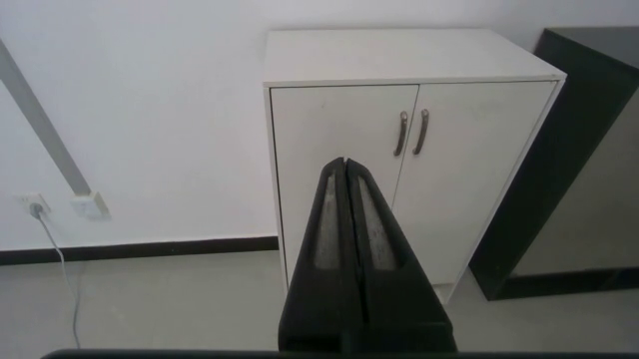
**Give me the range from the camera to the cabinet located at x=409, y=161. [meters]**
I'd estimate 0.58 meters.

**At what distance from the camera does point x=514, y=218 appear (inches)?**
32 inches.

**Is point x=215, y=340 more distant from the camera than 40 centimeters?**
yes

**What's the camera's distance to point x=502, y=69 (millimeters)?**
502 millimeters from the camera.

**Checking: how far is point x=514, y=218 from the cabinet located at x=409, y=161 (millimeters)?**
About 425 millimeters apart.

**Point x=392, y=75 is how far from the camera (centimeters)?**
Depth: 47 centimeters.

